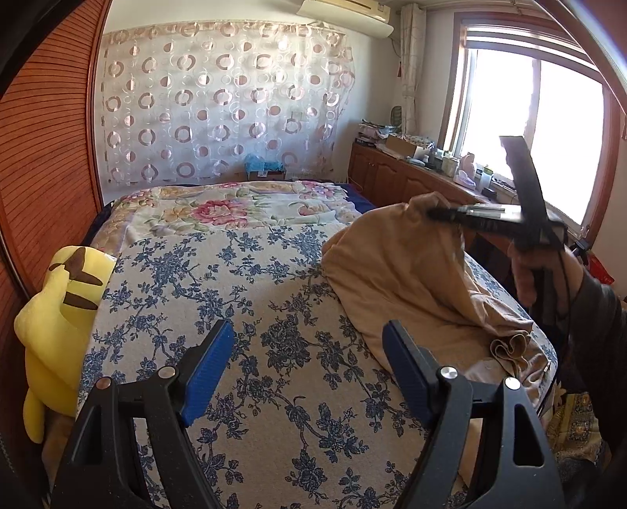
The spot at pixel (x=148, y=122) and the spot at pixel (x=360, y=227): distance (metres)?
My estimate is 1.949 metres.
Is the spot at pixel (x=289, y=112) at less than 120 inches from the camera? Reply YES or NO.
YES.
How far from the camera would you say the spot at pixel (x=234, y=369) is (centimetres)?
It's 19.9 centimetres away.
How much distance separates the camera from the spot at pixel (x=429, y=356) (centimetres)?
I'd say 8.2 centimetres.
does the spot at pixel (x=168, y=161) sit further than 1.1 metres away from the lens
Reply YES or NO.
YES.
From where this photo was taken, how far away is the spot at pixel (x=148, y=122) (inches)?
That's 52.5 inches.
